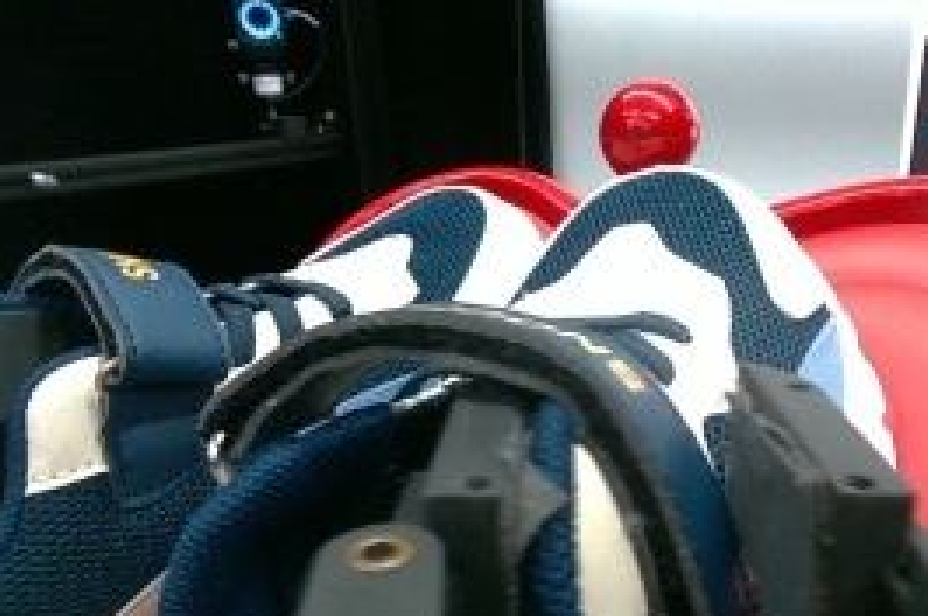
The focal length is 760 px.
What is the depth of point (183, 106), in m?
1.09
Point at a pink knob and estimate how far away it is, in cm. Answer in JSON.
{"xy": [649, 120], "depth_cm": 23.4}
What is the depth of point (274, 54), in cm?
116.7
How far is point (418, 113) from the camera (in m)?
1.39
